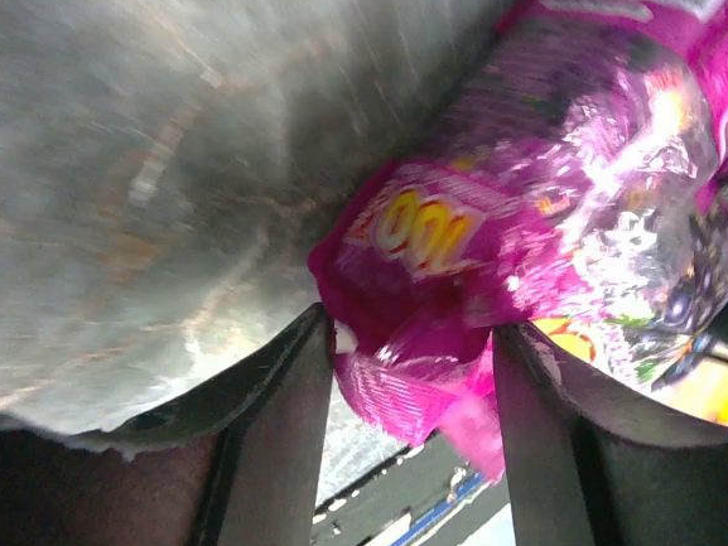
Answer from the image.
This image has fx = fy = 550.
[INFO] hand lateral shift for the bag at (557, 183) (millimeters): 35 to the right
[INFO] the bag at (557, 183) depth along approach from the gripper tips (millimeters): 14
